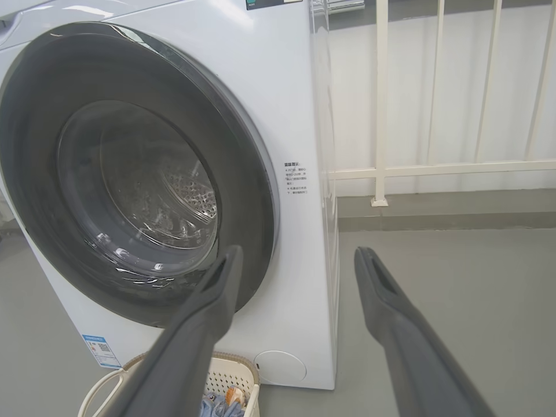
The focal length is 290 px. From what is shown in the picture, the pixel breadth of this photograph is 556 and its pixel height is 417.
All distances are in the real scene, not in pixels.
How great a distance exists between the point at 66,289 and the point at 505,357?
0.955 meters

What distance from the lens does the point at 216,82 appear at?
0.363 m

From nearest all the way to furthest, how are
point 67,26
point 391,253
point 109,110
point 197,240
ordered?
point 67,26 < point 109,110 < point 197,240 < point 391,253

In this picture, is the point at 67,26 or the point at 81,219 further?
the point at 81,219

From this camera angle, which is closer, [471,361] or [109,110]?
[109,110]

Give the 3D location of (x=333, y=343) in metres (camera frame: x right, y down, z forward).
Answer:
(0.103, 0.253, 0.529)

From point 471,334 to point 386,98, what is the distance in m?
0.829

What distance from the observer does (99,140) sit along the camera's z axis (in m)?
0.499

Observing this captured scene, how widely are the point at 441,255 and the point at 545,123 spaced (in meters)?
0.686

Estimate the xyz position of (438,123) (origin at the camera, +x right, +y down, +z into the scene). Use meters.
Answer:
(0.643, -0.343, 1.115)

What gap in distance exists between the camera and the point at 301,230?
1.394 ft

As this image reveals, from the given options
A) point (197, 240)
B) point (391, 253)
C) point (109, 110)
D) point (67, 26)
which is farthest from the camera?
point (391, 253)

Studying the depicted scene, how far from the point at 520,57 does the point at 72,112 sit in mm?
1358

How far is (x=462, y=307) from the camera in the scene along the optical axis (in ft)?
2.436

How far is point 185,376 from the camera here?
6.2 centimetres

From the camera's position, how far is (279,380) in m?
0.576

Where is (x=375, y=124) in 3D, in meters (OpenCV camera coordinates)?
(0.395, -0.339, 1.143)

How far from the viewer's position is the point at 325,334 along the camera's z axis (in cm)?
49.9

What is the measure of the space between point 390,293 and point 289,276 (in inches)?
15.61

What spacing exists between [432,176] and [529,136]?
37.5 centimetres

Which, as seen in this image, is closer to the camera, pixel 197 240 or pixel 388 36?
pixel 197 240

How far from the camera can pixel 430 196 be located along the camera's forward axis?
126.7cm

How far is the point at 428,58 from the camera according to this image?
1031 mm
